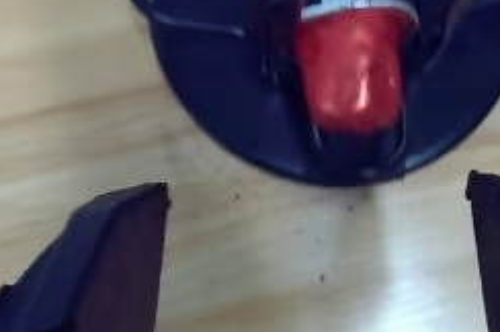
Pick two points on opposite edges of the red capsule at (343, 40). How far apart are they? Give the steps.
Real size ≈ 2.8 cm
Edge pixels: (296, 33), (407, 50)
Apparent size = √((407 - 296)² + (50 - 33)²) = 112 px
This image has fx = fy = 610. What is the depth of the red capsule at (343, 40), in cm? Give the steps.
Depth = focal length · real size / apparent size = 610 · 2.8 / 112 = 15.2 cm
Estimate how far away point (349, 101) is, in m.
0.14
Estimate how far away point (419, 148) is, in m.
0.18
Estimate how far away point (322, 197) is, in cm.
18.1
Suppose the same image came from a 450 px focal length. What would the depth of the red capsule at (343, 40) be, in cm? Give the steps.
Depth = focal length · real size / apparent size = 450 · 2.8 / 112 = 11.2 cm
